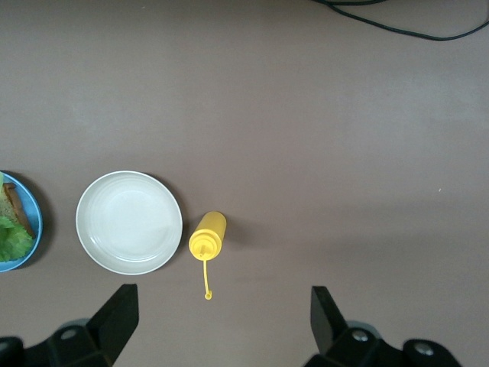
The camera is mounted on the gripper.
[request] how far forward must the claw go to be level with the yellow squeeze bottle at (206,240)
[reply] 0.251 m
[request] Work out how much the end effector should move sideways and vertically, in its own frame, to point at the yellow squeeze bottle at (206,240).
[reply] Left 0.043 m and down 0.048 m
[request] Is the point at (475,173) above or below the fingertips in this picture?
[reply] Above
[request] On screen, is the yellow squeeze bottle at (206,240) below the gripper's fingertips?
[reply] No
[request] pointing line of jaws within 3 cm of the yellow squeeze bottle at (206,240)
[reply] No
